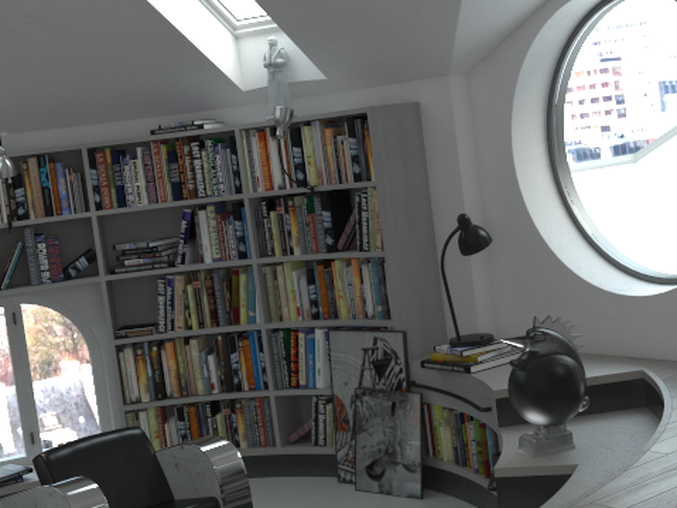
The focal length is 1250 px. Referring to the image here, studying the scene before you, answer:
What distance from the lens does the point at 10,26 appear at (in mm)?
6731

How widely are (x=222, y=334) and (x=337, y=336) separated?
78 centimetres

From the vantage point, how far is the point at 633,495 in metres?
3.86

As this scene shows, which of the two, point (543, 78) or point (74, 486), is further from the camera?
point (543, 78)

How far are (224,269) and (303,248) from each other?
0.59 meters

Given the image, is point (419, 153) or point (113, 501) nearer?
point (113, 501)

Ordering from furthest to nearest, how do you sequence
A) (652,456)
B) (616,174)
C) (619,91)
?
(619,91), (616,174), (652,456)

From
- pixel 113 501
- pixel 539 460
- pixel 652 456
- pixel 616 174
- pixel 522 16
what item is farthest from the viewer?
pixel 616 174

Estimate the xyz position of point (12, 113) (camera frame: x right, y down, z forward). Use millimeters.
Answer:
(-1883, -811, 7393)

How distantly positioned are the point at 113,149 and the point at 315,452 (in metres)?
2.14

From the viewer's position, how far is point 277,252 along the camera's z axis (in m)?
7.21

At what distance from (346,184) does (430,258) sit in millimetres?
606

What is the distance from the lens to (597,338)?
615cm

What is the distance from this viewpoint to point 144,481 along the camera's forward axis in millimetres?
5709

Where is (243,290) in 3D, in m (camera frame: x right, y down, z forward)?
(-0.55, 0.21, 7.34)

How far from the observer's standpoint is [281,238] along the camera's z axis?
7.20 m

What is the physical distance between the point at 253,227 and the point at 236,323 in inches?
23.0

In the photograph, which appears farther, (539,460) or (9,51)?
(9,51)

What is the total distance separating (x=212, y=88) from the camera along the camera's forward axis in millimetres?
7366

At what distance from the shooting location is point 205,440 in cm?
559

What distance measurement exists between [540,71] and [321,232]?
1.54m

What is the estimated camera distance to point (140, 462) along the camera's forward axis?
575 centimetres

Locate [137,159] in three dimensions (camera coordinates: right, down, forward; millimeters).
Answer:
(-1161, -551, 7373)
